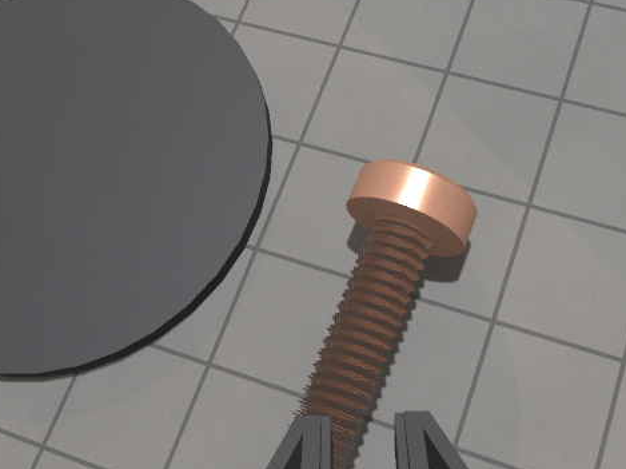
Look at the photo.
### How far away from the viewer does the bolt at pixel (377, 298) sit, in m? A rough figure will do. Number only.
0.13

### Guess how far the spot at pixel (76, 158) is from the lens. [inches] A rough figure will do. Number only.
7

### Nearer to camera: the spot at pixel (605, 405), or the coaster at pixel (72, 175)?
spot at pixel (605, 405)

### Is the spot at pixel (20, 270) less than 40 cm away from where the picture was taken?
yes

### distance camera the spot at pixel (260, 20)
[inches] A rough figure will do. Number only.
7

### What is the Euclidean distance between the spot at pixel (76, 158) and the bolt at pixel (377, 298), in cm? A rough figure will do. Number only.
7

